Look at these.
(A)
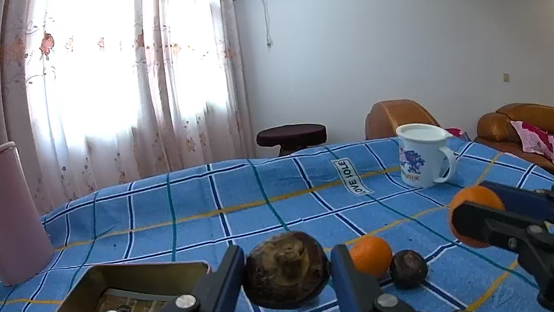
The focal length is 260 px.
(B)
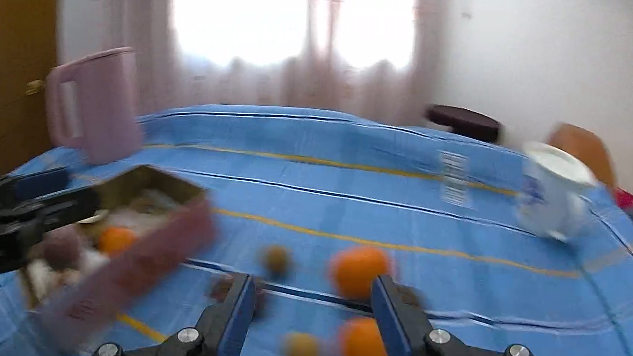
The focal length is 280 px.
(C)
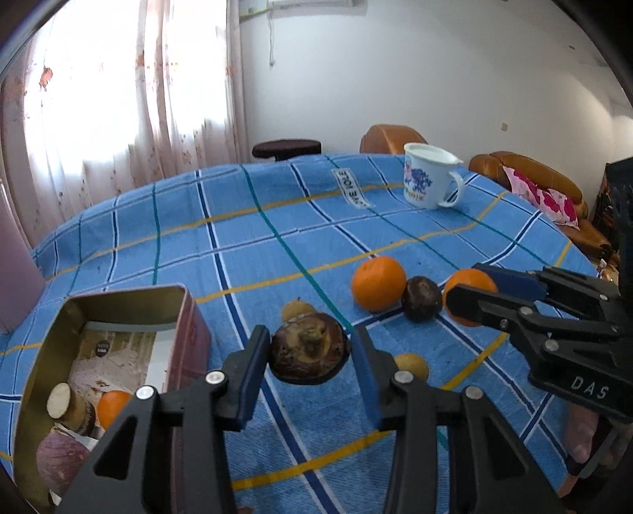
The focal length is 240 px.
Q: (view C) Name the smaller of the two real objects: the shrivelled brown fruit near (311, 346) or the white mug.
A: The shrivelled brown fruit.
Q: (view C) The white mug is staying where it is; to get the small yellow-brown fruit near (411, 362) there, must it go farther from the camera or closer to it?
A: Farther.
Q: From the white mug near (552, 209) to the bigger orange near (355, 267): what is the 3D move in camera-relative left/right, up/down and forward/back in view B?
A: 25.5 cm to the left, 3.9 cm down, 5.4 cm back.
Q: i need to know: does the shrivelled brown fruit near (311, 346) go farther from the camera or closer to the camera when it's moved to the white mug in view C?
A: Farther.
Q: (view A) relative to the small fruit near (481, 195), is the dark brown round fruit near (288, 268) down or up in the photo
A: Down.
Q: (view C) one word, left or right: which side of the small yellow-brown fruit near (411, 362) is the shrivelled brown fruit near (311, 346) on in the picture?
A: Left.
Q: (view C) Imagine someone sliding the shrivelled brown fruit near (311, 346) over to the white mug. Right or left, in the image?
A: Right.
